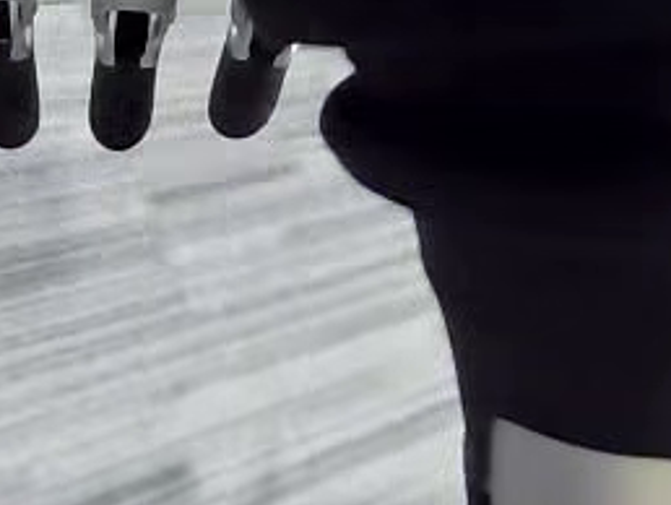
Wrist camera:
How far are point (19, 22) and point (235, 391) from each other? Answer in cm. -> 56.6
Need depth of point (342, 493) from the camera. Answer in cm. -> 70.8
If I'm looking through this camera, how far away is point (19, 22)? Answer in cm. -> 13.6
